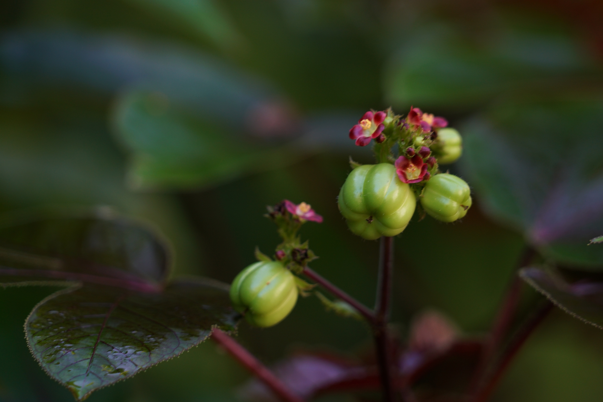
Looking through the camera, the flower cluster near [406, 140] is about eleven centimetres away.
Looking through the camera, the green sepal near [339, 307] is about twelve centimetres away.
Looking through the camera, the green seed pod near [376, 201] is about ten centimetres away.
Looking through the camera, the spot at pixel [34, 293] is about sixteen centimetres away.
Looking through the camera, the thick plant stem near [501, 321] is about fifteen centimetres away.
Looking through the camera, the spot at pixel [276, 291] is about eleven centimetres away.
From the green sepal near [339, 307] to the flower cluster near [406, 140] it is three centimetres.
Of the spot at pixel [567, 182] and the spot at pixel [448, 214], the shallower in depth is the spot at pixel [448, 214].
